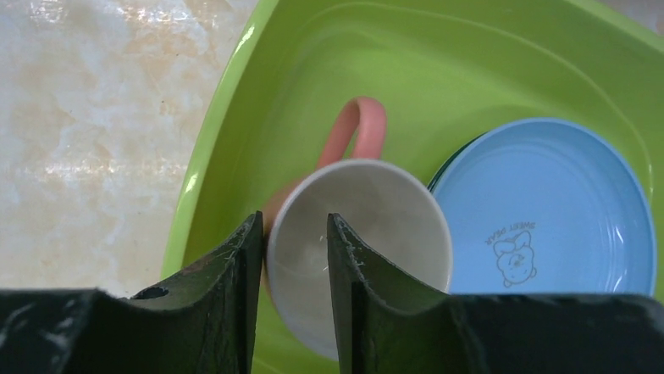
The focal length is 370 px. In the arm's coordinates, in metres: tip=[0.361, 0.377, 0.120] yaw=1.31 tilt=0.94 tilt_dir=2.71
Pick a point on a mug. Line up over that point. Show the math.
Mug: pixel (358, 187)
Spot straight below the gripper: (284, 219)
Gap right in the picture ≈ 0.033 m
Gap up in the picture ≈ 0.015 m
Picture right, in the arm's axes = (cos(yaw), sin(yaw)) = (cos(1.31), sin(1.31)) = (0.258, 0.966)
Picture up, in the arm's axes = (-sin(yaw), cos(yaw)) = (-0.966, 0.258)
Move = gap right × picture right + gap up × picture up = 0.033 × (0.258, 0.966) + 0.015 × (-0.966, 0.258) = (-0.006, 0.036) m
Target = tip + move = (0.361, 0.377) + (-0.006, 0.036) = (0.355, 0.413) m
Distance to move = √((-0.006)² + 0.036²) = 0.036 m
Lined up already (within 0.02 m)? 0.036 ≥ 0.02, so no
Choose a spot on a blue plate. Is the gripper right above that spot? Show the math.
Blue plate: pixel (538, 192)
Spot straight below the gripper: (284, 219)
Gap right in the picture ≈ 0.202 m
Gap up in the picture ≈ 0.015 m
Picture right, in the arm's axes = (cos(yaw), sin(yaw)) = (cos(1.31), sin(1.31)) = (0.258, 0.966)
Picture up, in the arm's axes = (-sin(yaw), cos(yaw)) = (-0.966, 0.258)
Move = gap right × picture right + gap up × picture up = 0.202 × (0.258, 0.966) + 0.015 × (-0.966, 0.258) = (0.038, 0.199) m
Target = tip + move = (0.361, 0.377) + (0.038, 0.199) = (0.399, 0.576) m
Distance to move = √(0.038² + 0.199²) = 0.203 m
Lined up (within 0.02 m)? 0.203 ≥ 0.02, so no
